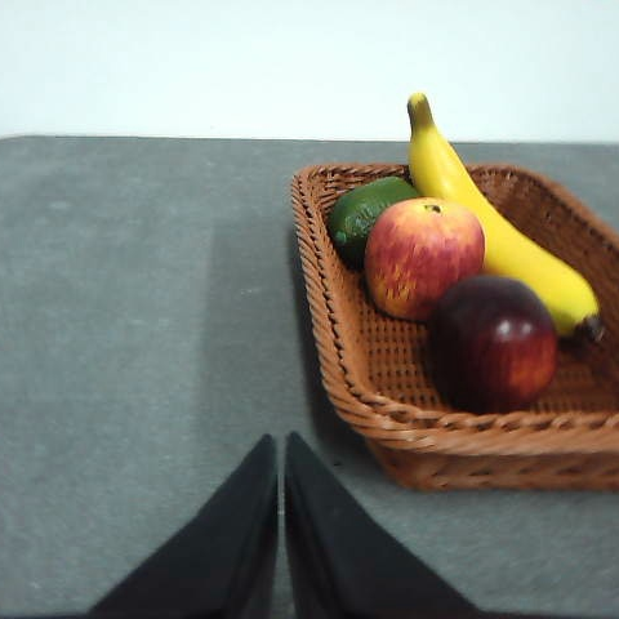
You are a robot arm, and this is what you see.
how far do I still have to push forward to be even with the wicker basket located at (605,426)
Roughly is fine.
approx. 8 centimeters
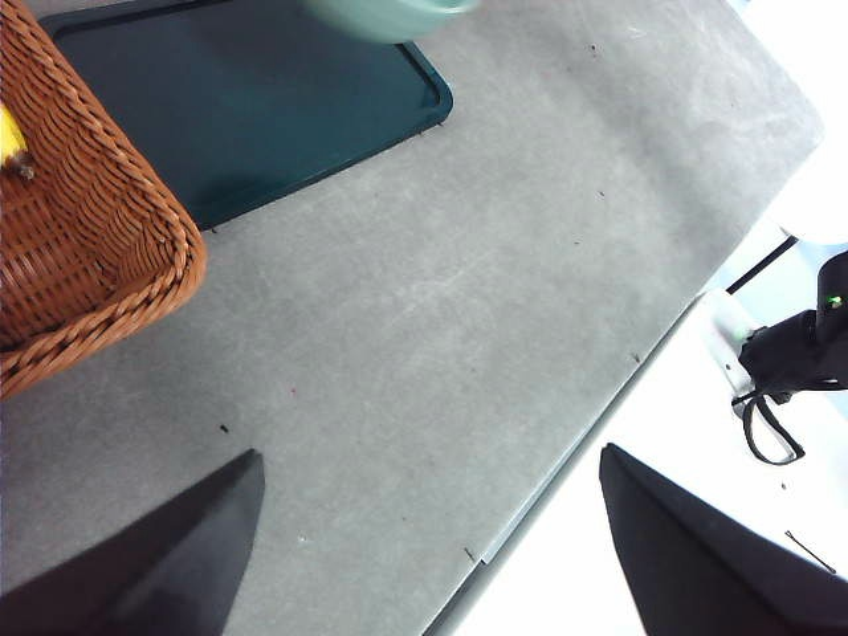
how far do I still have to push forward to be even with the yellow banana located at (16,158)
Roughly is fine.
approx. 19 centimeters
